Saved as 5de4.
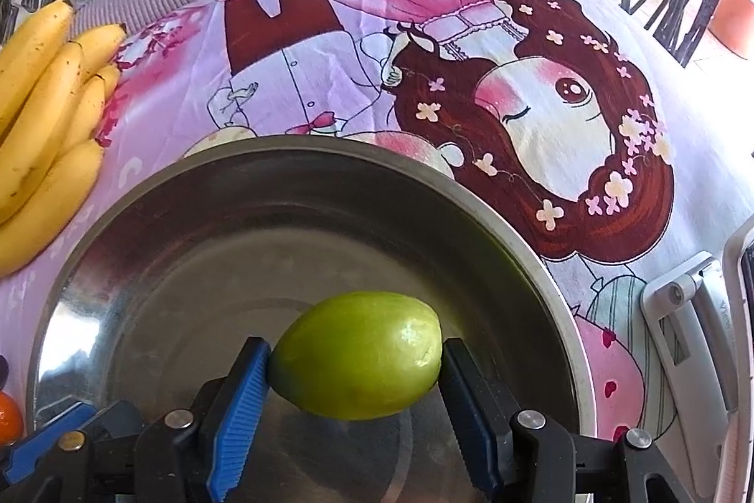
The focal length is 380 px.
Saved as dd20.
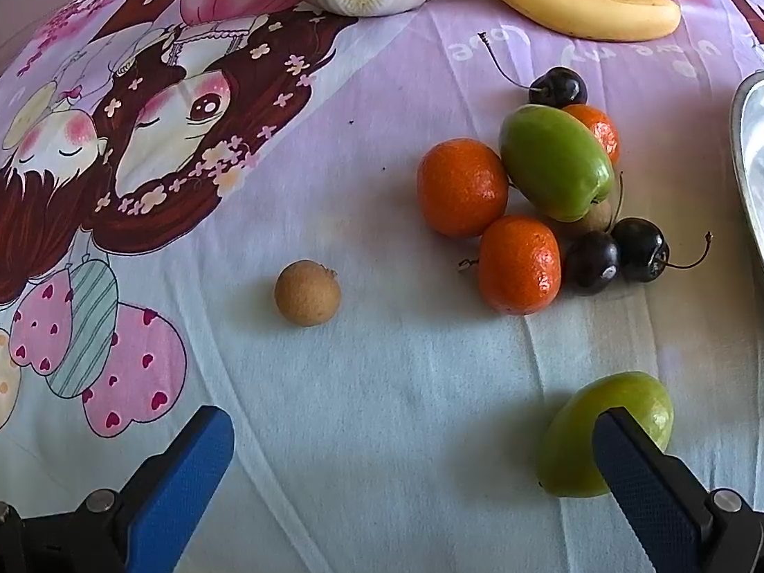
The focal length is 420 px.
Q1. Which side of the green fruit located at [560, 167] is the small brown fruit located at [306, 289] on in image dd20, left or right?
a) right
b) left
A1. b

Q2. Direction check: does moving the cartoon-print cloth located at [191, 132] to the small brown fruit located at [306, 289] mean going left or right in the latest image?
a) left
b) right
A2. b

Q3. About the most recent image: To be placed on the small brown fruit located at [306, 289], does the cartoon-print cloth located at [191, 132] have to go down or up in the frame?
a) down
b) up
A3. a

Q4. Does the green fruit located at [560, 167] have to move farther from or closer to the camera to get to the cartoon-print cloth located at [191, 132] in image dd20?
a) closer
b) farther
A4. b

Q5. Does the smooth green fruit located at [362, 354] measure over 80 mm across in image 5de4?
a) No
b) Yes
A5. a

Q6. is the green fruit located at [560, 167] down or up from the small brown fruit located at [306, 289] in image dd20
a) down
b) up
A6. b

